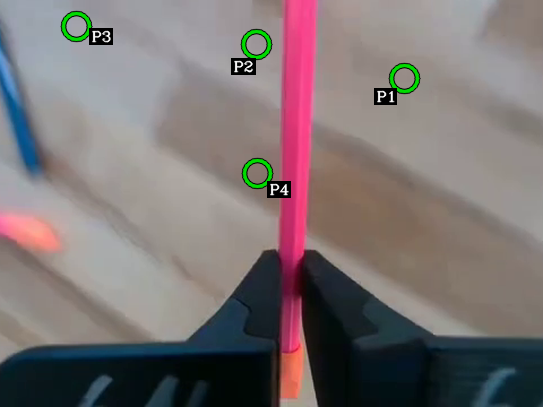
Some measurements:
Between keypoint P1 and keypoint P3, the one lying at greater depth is keypoint P3.
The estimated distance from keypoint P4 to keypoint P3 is 11 cm.
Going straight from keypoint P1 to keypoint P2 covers 6 cm.
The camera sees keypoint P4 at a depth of 16 cm.
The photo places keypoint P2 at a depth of 16 cm.
